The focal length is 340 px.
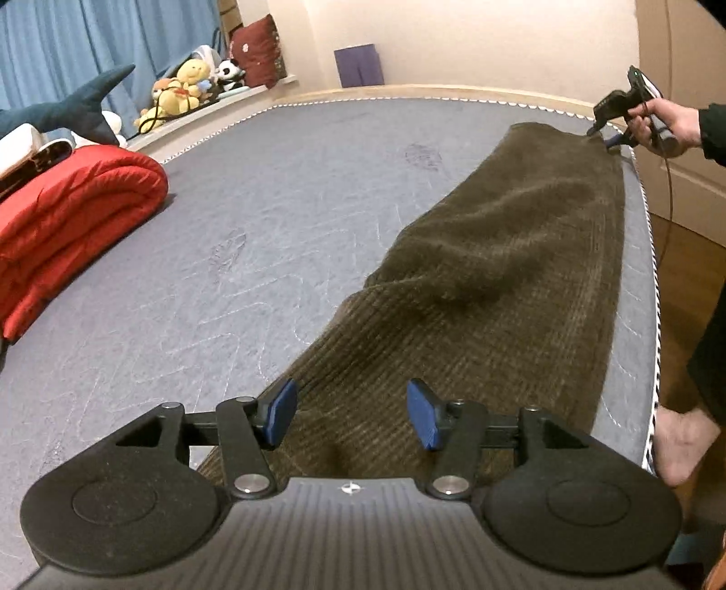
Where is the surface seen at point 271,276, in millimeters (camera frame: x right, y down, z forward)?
(-101, -39, 393)

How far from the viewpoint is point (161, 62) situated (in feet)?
4.26

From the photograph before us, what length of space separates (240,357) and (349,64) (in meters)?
1.48

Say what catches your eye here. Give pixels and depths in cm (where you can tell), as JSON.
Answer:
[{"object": "olive corduroy pants", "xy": [490, 272]}, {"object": "grey mattress", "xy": [254, 236], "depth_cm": 47.6}, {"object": "folded red blanket", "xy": [68, 218]}]

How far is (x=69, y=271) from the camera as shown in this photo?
55.1cm

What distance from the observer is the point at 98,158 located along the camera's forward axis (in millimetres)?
535

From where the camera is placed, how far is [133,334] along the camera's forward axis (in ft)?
1.23

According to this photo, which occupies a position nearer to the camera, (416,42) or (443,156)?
(443,156)

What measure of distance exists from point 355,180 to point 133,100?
167.3cm

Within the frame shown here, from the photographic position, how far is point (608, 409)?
7.57 inches

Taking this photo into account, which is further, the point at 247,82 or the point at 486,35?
the point at 247,82

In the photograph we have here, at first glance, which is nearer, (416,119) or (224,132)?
(416,119)

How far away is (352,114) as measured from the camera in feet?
3.11

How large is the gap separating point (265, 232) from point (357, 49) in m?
1.28

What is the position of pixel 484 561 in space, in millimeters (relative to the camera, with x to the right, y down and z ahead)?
(20, 40, 39)

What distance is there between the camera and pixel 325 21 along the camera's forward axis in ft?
4.10

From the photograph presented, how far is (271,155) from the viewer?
78.0 cm

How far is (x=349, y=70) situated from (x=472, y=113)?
0.79 m
